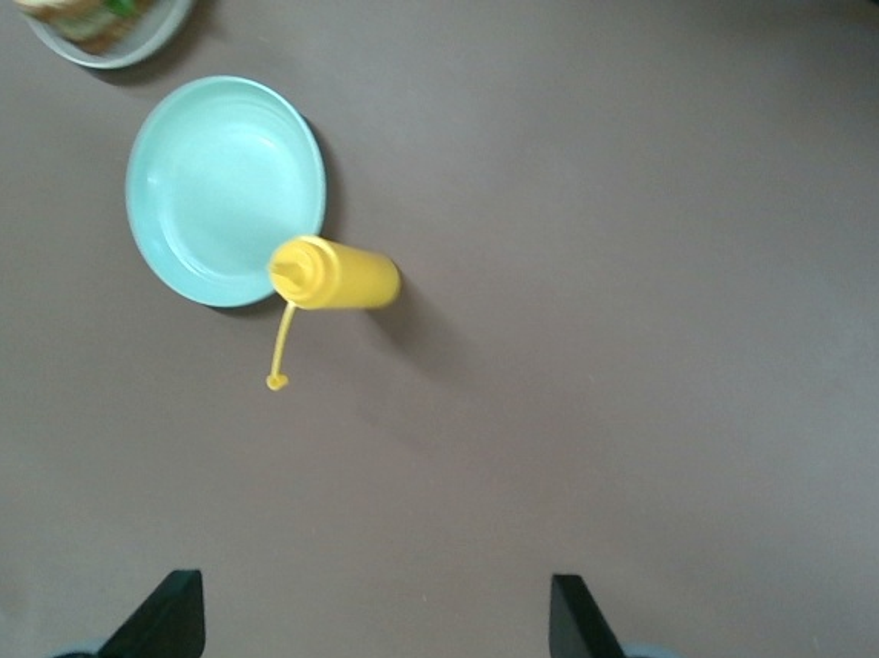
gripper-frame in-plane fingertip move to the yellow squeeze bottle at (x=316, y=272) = Left 53 millimeters, up 97 millimeters
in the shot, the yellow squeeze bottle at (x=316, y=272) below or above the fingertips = Above
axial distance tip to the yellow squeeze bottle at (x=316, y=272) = 226 millimeters
